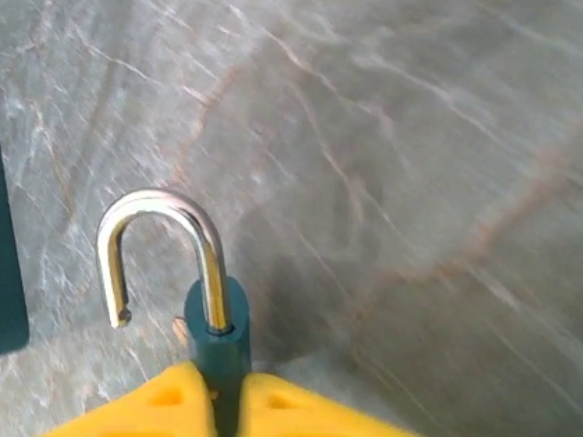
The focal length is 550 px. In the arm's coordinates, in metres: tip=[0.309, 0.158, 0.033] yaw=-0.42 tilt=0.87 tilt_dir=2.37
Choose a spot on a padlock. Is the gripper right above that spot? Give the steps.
Padlock: pixel (217, 345)
Going straight down, the gripper lands at: (304, 364)
Gap right in the image ≈ -0.001 m
Gap up in the image ≈ 0.010 m
Image right, in the arm's axes = (cos(yaw), sin(yaw)) = (cos(-0.42), sin(-0.42)) = (0.913, -0.408)
Image up, in the arm's axes = (-sin(yaw), cos(yaw)) = (0.408, 0.913)
Move = gap right × image right + gap up × image up = -0.001 × (0.913, -0.408) + 0.010 × (0.408, 0.913) = (0.003, 0.010) m
Goal = tip + move = (0.309, 0.158) + (0.003, 0.010) = (0.312, 0.168) m
Distance to move = √(0.003² + 0.010²) = 0.010 m
Lined up (within 0.02 m)? 0.010 < 0.02, so yes
